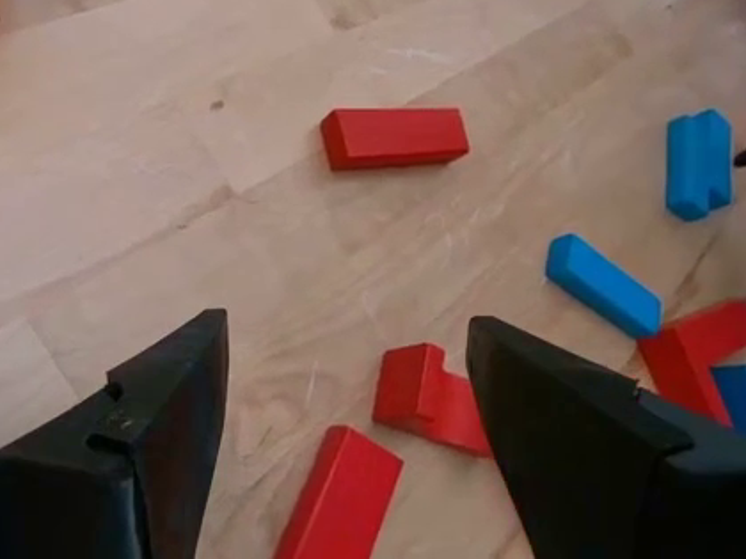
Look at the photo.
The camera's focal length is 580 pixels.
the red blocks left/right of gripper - Right
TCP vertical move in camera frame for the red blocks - Up
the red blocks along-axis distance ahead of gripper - 17 cm
